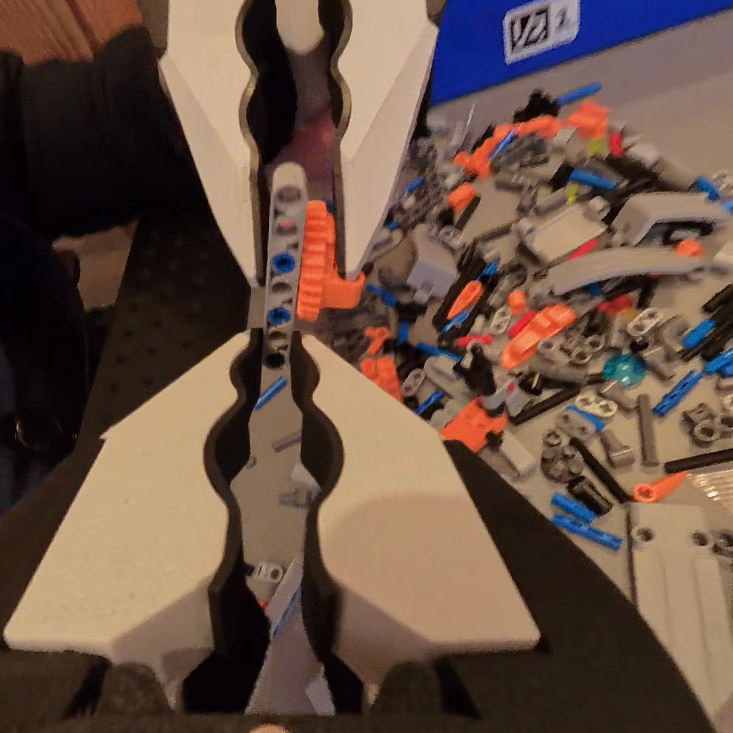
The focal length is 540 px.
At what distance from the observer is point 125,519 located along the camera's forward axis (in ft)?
0.238

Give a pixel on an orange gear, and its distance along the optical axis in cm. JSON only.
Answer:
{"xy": [319, 261], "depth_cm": 12.3}

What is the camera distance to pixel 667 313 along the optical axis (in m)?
0.269

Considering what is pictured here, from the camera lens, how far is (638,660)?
6.7cm

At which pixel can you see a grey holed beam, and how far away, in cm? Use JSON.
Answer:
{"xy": [284, 229], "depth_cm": 11.2}

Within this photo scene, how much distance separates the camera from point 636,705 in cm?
6.2

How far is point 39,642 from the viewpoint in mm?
56

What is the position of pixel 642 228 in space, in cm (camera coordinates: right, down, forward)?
(11.9, -6.1, 27.4)

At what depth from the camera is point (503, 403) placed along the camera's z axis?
24.1cm

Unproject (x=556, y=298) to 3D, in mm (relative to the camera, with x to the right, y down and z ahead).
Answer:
(85, -31, 279)

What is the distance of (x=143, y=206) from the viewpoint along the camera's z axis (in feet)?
1.296

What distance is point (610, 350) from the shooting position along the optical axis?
0.866ft
